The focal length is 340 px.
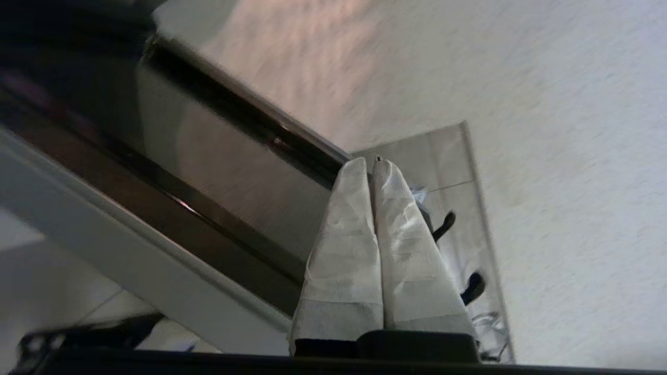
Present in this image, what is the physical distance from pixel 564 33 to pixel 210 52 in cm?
36.6

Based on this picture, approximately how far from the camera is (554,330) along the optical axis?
41.2 cm

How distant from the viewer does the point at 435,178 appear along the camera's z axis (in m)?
0.38

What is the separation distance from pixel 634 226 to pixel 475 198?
7.03 inches

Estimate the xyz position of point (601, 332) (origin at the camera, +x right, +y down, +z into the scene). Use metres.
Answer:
(0.330, 0.177, 0.406)

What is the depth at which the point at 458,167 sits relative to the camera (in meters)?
0.37

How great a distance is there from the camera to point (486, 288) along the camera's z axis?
1.361 feet

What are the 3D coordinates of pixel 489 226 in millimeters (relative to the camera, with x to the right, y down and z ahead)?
(183, 44, 391)

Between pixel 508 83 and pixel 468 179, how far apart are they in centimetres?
10.8

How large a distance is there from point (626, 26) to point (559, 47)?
60 millimetres

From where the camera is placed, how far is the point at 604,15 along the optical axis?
0.31 metres

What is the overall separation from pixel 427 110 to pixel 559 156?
0.15 meters

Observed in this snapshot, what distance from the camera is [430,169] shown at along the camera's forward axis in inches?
14.94

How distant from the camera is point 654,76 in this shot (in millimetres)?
324

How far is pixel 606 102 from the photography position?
336 millimetres

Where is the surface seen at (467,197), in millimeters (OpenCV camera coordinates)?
(154, 9, 386)

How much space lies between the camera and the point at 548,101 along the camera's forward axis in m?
0.34

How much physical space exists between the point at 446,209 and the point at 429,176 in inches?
1.80
